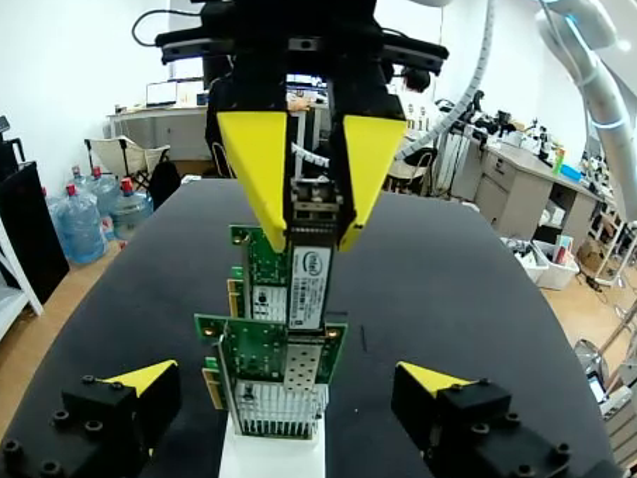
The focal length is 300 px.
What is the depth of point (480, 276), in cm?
39.4
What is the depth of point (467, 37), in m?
1.917
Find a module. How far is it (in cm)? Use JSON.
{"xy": [269, 370], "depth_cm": 14.2}
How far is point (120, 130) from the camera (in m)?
2.301
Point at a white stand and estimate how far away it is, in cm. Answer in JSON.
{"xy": [273, 475], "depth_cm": 17.9}
